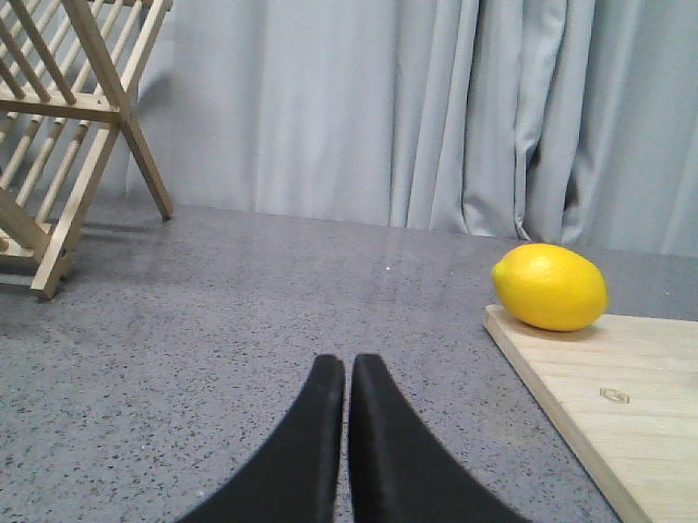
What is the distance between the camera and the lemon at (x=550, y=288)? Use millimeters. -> 388 millimetres.
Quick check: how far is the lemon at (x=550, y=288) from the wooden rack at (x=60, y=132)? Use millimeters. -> They're about 459 millimetres apart.
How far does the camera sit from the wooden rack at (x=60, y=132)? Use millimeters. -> The wooden rack at (x=60, y=132) sits about 517 millimetres away.
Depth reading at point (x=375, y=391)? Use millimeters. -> 94 millimetres or so.
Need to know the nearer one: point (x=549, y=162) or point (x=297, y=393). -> Going with point (x=297, y=393).
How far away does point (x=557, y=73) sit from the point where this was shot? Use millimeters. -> Maybe 715 millimetres.
